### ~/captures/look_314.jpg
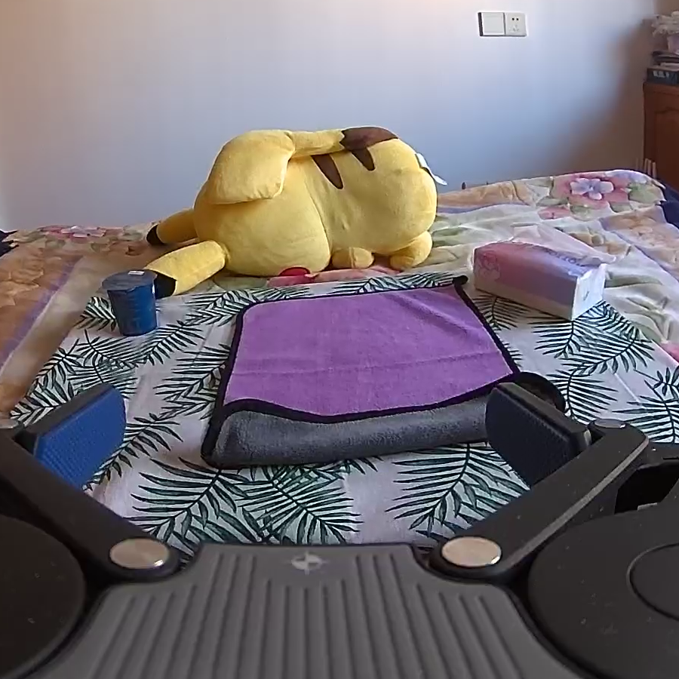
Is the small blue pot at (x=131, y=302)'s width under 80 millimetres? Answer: Yes
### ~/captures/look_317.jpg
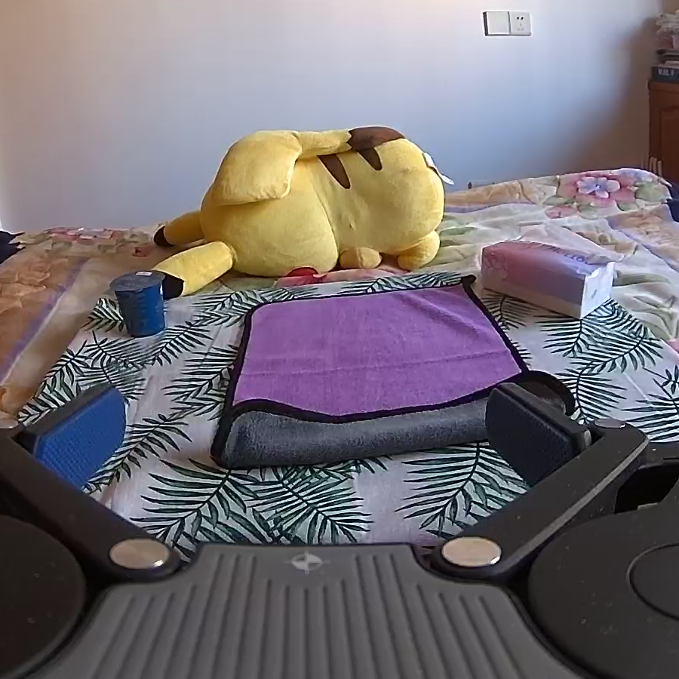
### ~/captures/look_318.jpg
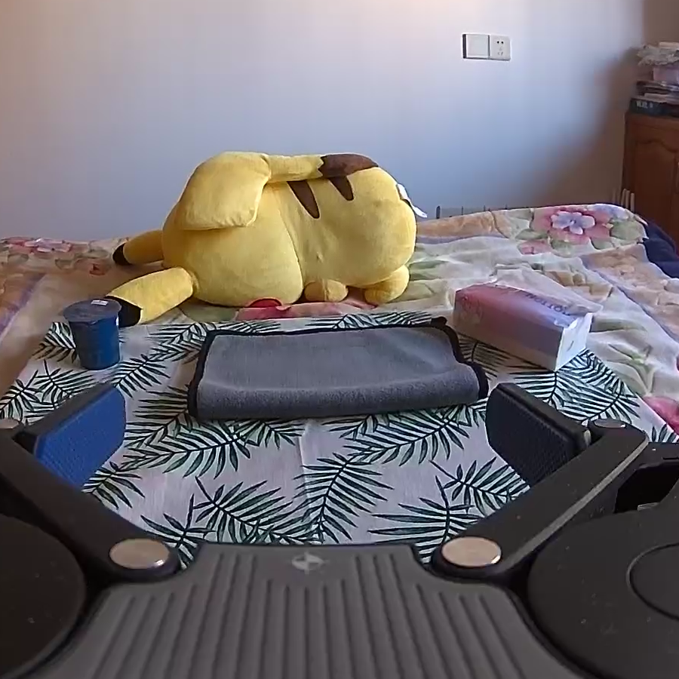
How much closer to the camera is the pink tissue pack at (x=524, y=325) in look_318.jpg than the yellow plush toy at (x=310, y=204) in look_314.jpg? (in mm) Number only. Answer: 251
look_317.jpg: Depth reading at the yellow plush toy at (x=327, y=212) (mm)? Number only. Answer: 866
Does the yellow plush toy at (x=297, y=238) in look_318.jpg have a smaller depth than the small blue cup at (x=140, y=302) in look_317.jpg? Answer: No
